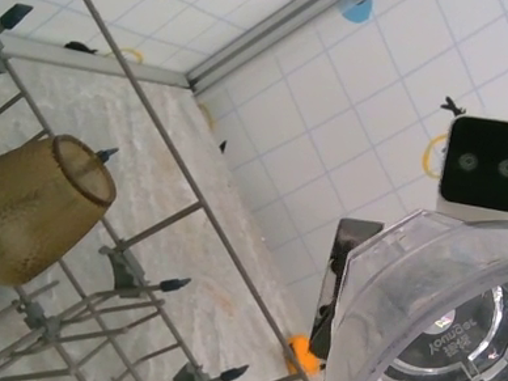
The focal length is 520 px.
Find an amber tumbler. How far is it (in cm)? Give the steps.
Pixel: (43, 194)
Edge pixels: (3, 155), (69, 251)
Span in pixels = sqrt((69 - 3)^2 + (251 - 155)^2) = 116 px
True span ≈ 6.5 cm
Distance = focal length * true span / span in pixels = 520 * 6.5 / 116 = 29.1 cm
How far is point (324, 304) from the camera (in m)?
0.23
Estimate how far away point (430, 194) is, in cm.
77.5
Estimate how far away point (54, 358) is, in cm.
38.7
